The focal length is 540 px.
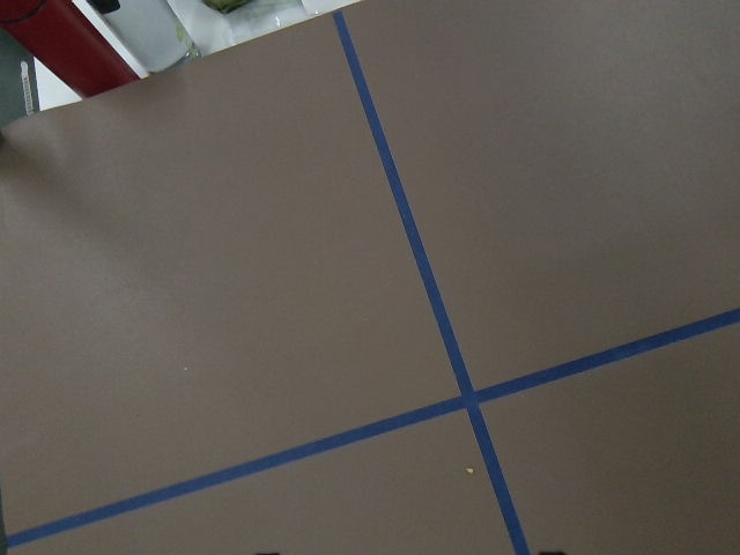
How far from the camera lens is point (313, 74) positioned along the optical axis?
519 millimetres

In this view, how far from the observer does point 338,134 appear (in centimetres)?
49.8

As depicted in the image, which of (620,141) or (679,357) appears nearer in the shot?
(679,357)

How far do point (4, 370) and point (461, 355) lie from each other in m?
0.406

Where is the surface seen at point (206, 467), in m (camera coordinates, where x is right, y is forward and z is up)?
(-0.132, 0.434, -0.151)

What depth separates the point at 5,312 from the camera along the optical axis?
19.53 inches

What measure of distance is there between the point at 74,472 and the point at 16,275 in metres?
0.194

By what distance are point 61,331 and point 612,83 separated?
538 mm

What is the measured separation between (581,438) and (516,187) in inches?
8.23

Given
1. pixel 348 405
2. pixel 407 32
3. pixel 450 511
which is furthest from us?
pixel 407 32

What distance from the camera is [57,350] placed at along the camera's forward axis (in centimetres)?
47.9

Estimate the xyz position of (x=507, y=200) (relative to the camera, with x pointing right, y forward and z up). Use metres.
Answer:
(0.116, 0.459, 0.068)

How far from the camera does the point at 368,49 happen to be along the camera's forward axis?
0.518 m

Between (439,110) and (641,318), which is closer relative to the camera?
(641,318)

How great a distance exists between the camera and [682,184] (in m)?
0.442

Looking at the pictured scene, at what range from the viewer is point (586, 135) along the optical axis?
1.524 feet

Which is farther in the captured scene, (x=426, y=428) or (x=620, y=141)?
(x=620, y=141)

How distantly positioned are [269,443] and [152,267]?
19.3 centimetres

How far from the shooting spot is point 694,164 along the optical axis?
0.445m

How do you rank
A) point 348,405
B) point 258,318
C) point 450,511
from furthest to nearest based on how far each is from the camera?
1. point 258,318
2. point 348,405
3. point 450,511

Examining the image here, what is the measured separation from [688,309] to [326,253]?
0.292 meters

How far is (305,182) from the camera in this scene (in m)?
0.489

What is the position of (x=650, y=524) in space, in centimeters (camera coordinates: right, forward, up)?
(19.9, 38.1, -17.3)
